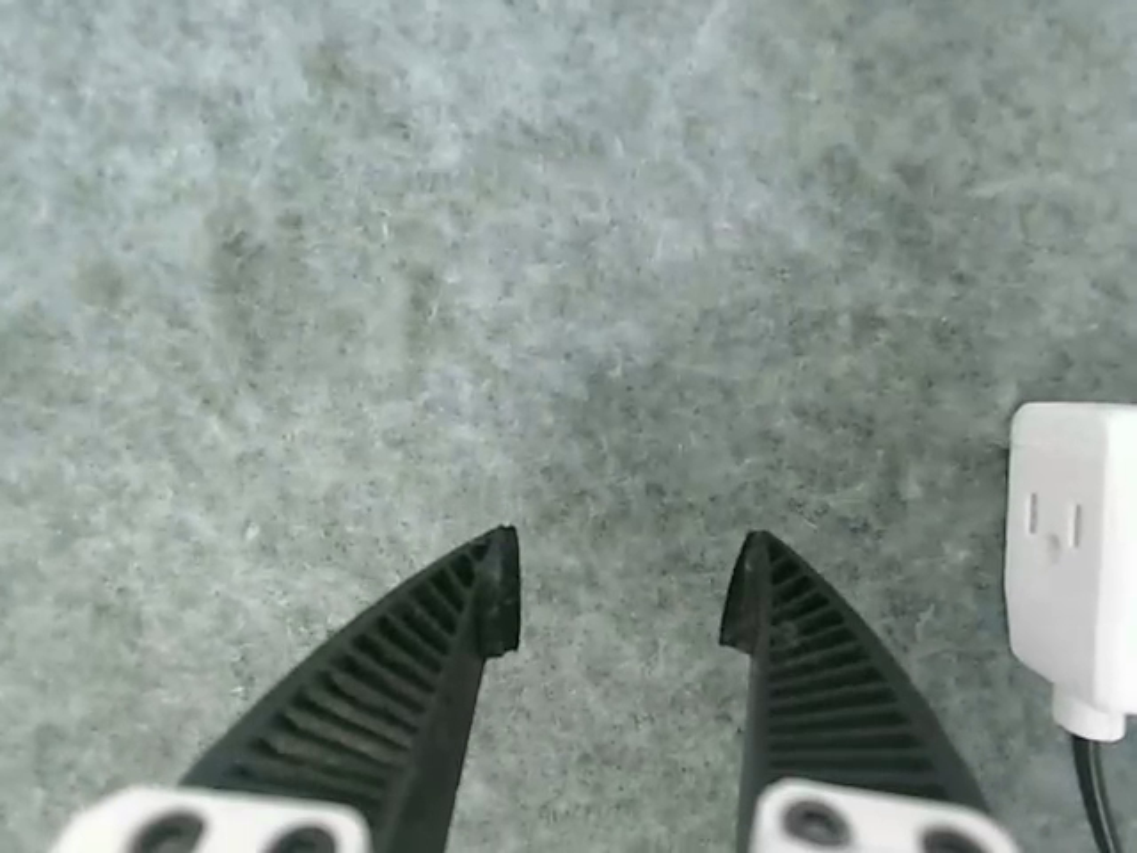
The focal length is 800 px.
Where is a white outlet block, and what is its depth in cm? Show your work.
Location: (1075, 553)
Endpoints: (1070, 402), (1070, 733)
Size in the image = 733 − 402 = 331 px
Real size ≈ 5.7 cm
Depth = focal length × real size ÷ size in the image = 800 × 5.7 ÷ 331 = 13.8 cm
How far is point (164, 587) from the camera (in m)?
0.151
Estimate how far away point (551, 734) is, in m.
0.154
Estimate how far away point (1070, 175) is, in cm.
15.2
